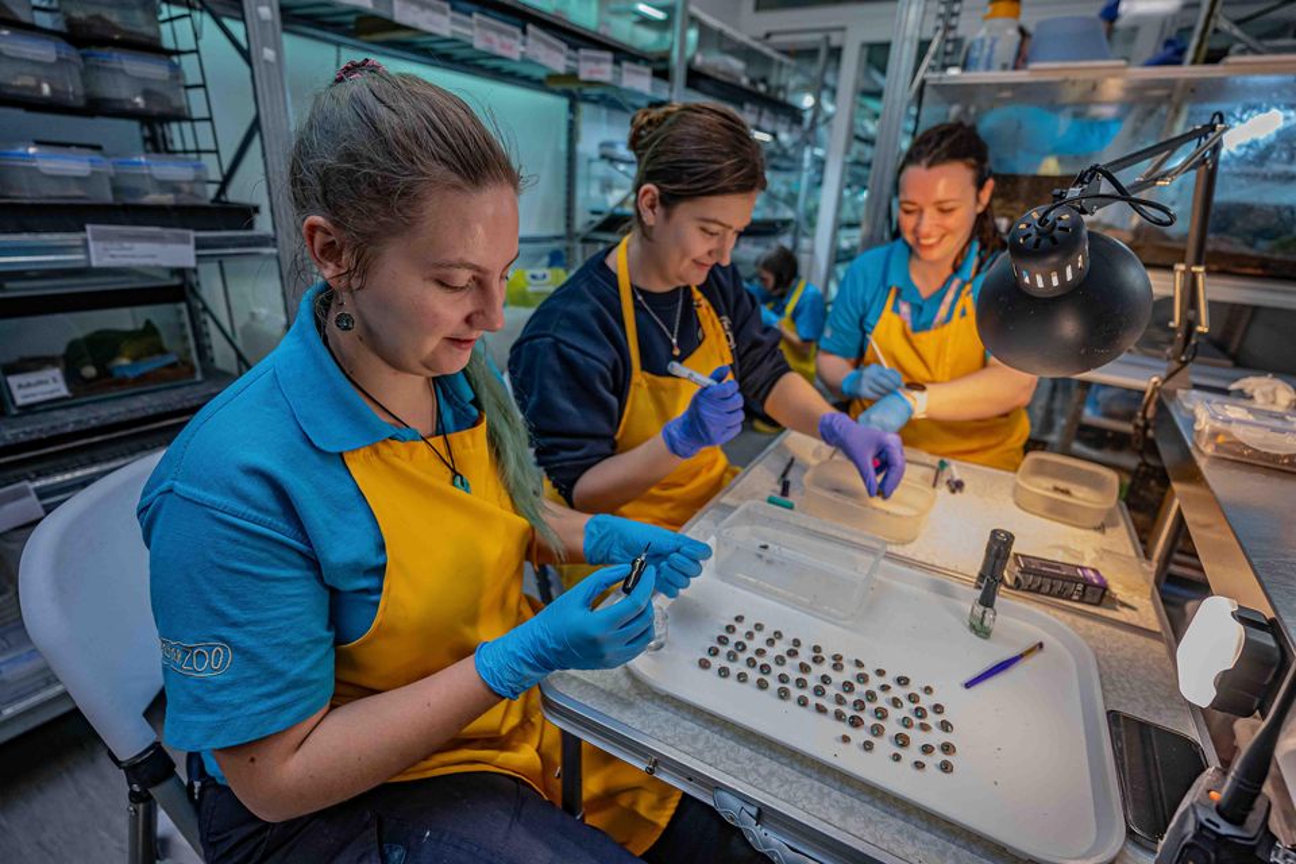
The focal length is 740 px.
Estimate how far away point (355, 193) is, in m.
0.595
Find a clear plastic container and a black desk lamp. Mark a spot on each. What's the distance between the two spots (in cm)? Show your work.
Clear plastic container: pixel (797, 560), depth ≈ 81.8 cm
Black desk lamp: pixel (1090, 269), depth ≈ 64.5 cm
Difference in the image plane ≈ 36.0 cm
Depth difference = 81.8 - 64.5 = 17.3 cm
Straight-line distance = √(difference in the image plane² + depth difference²) = √(36.0² + 17.3²) = 39.9 cm
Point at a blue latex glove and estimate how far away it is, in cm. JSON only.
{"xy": [571, 635], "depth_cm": 63.0}
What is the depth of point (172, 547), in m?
0.558
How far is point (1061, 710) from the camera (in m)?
0.662
